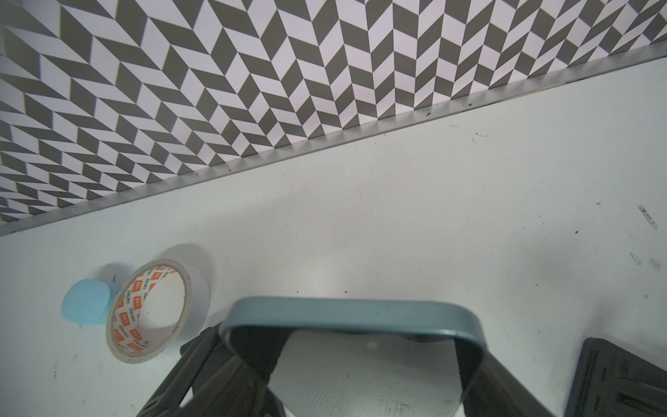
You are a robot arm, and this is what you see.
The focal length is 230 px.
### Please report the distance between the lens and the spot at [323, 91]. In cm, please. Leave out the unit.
26.9

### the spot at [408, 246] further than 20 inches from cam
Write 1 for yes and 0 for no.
0

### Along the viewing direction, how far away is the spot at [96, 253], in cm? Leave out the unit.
30.9

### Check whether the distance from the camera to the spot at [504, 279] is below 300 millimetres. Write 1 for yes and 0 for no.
1

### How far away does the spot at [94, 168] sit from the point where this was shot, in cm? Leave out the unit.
28.7

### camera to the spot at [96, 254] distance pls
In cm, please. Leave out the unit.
30.8

